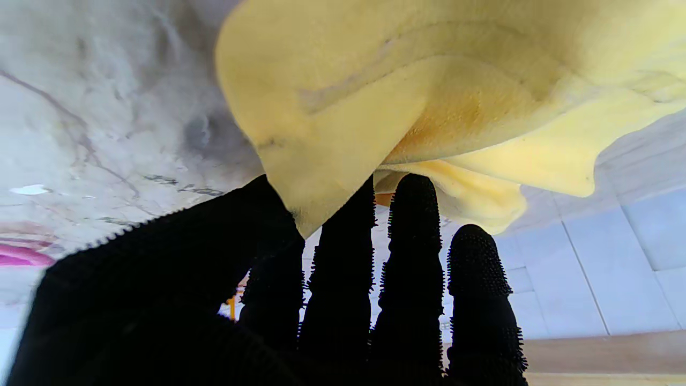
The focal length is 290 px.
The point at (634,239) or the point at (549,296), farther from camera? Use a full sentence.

Of the point at (634,239) and the point at (549,296), the one farther from the camera is the point at (549,296).

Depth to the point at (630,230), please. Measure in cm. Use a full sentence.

The depth of the point at (630,230) is 27.1 cm.

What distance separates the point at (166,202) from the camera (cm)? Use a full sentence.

The distance between the lens and the point at (166,202) is 12.5 cm.

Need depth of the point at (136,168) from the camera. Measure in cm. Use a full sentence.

Relative to the camera, the point at (136,168) sits at a depth of 9.6 cm.

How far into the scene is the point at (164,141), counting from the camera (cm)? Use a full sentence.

The range from the camera to the point at (164,141) is 8.5 cm.

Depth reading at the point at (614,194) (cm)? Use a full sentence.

The camera is separated from the point at (614,194) by 22.3 cm.

